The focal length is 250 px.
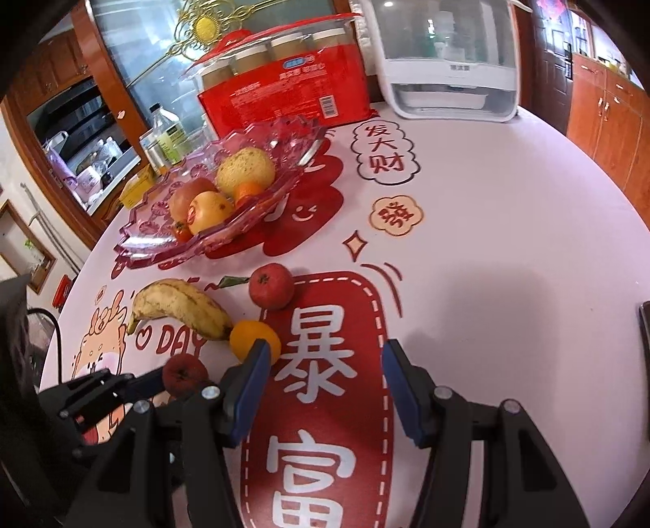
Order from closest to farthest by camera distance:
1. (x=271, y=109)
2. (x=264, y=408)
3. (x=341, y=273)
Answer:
(x=264, y=408) < (x=341, y=273) < (x=271, y=109)

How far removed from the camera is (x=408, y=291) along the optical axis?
170mm

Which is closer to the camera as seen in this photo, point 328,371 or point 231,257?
point 328,371

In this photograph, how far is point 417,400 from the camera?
7.5cm

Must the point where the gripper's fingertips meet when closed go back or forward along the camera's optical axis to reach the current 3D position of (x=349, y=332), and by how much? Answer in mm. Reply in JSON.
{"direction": "forward", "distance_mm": 35}

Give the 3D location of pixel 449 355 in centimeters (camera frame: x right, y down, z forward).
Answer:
(7.7, 4.7, 13.6)

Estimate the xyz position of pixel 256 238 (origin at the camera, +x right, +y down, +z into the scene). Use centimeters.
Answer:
(-7.1, -4.2, 24.8)

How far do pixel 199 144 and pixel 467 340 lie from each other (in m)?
0.616

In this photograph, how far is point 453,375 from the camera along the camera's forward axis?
0.128 m

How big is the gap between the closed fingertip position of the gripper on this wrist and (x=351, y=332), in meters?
0.037

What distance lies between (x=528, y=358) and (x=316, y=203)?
0.241 m

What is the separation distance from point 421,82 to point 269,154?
262 millimetres

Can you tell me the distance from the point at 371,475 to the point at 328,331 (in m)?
0.100

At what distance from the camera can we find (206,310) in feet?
0.554

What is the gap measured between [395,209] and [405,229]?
0.029 metres

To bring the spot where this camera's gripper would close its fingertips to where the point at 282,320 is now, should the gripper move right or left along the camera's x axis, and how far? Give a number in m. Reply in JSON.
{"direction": "left", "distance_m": 0.034}

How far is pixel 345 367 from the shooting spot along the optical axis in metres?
0.150

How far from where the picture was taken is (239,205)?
224mm

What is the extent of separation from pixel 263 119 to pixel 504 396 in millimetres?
482

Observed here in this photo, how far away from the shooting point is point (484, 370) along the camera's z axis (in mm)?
123

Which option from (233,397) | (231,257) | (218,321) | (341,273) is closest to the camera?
(233,397)

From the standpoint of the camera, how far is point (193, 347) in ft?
0.617

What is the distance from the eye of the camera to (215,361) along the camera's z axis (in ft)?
0.573

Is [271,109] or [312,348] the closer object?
[312,348]

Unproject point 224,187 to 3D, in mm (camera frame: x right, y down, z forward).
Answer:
(-120, -109, 261)

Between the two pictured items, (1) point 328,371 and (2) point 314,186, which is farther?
(2) point 314,186

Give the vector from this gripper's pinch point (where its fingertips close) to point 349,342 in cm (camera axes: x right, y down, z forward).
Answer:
(1.4, 0.5, 3.0)
